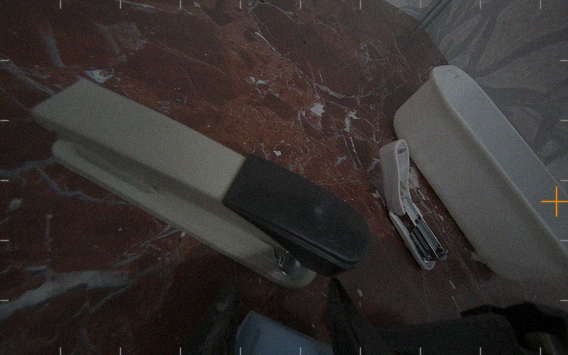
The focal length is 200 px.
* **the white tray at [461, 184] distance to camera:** 21.1 cm.
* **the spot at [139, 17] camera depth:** 15.5 cm.
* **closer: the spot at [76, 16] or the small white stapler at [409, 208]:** The spot at [76, 16].
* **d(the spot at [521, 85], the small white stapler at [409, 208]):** 62.2 cm.
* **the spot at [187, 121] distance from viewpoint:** 13.8 cm.
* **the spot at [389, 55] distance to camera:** 36.9 cm.
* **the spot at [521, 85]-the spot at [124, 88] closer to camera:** The spot at [124, 88].
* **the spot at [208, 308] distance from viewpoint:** 10.2 cm.
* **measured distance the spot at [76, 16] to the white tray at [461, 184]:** 35.3 cm.
